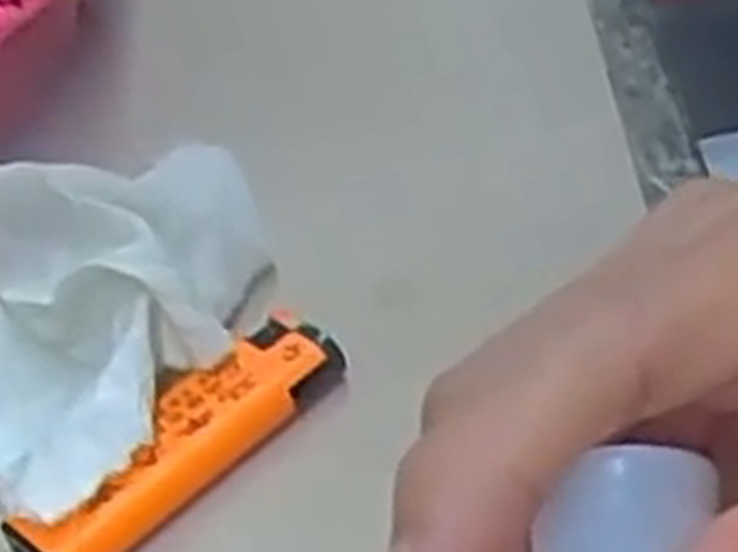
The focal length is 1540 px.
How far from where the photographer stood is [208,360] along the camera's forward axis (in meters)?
0.349

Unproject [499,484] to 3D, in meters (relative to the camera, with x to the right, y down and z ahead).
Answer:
(0.014, 0.023, 0.170)

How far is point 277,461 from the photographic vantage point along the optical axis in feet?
1.116

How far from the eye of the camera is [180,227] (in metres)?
0.364

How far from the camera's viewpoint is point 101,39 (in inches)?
18.44

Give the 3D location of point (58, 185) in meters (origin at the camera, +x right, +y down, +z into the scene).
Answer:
(-0.070, -0.021, 0.356)

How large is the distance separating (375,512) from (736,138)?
0.452 metres

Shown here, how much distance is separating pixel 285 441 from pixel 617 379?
175 mm

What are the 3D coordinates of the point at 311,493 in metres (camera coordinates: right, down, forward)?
(-0.012, 0.047, 0.336)

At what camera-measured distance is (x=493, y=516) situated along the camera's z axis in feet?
0.554

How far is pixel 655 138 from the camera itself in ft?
1.335

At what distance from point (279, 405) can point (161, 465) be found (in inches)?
1.17

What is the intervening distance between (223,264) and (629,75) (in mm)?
131

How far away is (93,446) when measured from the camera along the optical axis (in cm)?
33.0

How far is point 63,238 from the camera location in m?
0.366

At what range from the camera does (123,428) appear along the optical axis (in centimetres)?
33.2
